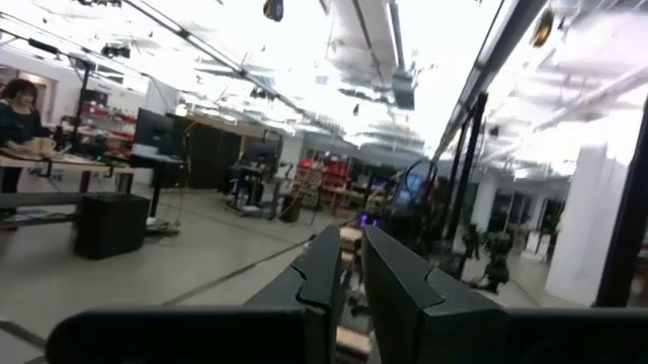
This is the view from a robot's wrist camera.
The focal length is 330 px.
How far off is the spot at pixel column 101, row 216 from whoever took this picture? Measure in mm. Roughly 2982 mm.
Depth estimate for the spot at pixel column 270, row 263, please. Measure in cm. I'd say 394.4 cm.
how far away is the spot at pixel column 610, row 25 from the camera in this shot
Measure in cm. I'd say 274.2 cm.
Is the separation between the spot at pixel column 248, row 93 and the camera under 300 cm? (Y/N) N
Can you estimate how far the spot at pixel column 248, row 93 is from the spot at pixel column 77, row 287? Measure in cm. Around 401.0 cm, point to point.
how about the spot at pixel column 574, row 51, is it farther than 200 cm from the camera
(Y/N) Y
